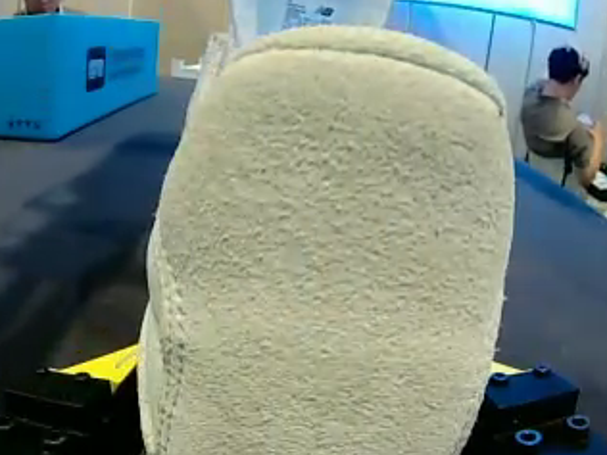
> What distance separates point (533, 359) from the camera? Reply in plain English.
Looks like 173 mm.
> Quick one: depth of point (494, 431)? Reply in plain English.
The depth is 64 mm.
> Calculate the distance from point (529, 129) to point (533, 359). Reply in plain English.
The distance is about 1870 mm.
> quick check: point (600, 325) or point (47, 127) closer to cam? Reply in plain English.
point (600, 325)
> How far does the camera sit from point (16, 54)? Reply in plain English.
That's 329 mm.
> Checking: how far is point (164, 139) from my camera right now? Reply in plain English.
About 432 mm from the camera.
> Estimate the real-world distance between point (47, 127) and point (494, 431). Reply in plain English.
Around 464 mm, point to point.
